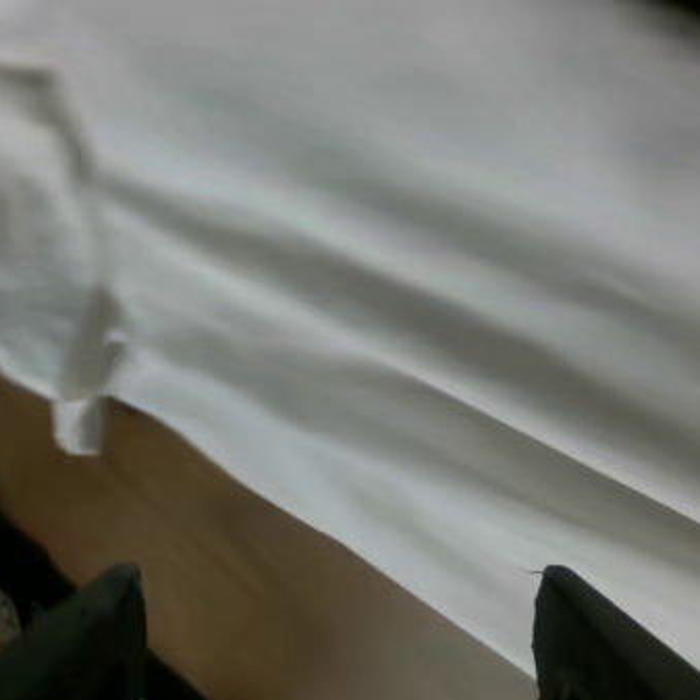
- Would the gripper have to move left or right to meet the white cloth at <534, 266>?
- Right
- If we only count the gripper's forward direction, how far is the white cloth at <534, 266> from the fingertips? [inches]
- 2.5 inches
